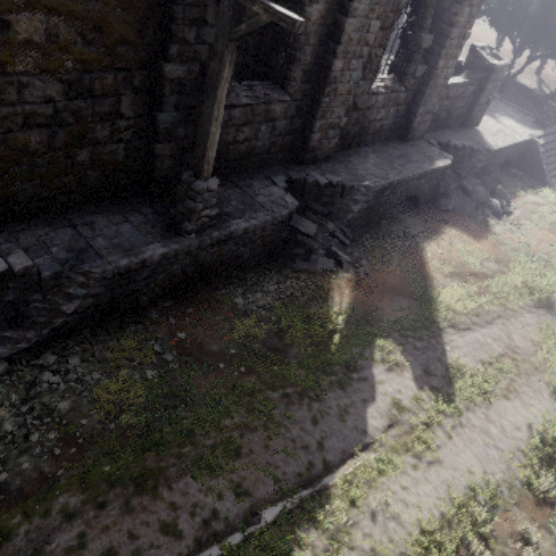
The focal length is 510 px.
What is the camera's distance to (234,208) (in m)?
11.6

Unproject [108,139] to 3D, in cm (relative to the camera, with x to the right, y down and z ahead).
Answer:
(-313, -264, 970)

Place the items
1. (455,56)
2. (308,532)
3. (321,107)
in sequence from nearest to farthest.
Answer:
(308,532) → (321,107) → (455,56)

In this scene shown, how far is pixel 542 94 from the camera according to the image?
116ft

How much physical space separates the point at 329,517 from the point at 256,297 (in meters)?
4.88

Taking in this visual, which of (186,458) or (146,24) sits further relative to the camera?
(146,24)

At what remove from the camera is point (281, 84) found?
12.1 meters

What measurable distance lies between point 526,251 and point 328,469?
39.1 feet

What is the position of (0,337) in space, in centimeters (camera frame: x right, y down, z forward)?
(-448, 93, 889)

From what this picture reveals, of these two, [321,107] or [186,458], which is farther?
[321,107]

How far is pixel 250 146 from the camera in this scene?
1249 centimetres

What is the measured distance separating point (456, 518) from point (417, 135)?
1298 cm

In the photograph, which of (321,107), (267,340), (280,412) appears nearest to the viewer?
(280,412)

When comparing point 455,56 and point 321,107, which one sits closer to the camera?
point 321,107

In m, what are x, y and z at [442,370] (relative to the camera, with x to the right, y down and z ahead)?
(3.68, 2.03, 11.16)

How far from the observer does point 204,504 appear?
775cm

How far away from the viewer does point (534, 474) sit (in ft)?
31.1

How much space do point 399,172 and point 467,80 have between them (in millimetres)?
6570

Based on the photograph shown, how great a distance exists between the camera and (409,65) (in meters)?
15.2

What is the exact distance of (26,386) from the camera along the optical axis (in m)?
8.51

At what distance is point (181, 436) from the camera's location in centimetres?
842

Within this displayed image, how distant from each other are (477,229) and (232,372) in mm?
11341

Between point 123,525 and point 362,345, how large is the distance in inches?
228
